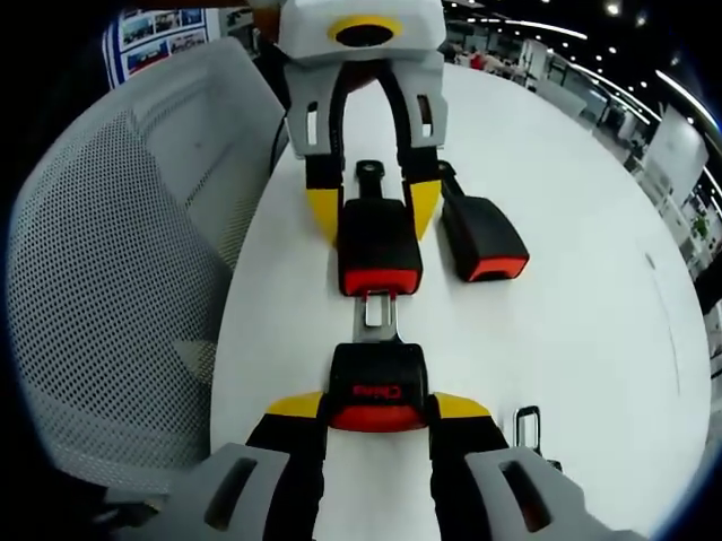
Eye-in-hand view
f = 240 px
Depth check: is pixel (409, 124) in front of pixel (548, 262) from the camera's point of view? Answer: Yes
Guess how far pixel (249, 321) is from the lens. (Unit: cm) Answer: 15.4
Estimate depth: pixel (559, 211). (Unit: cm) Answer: 23.5
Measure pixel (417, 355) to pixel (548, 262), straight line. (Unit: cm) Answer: 18.0
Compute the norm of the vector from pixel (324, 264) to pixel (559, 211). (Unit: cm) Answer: 30.9
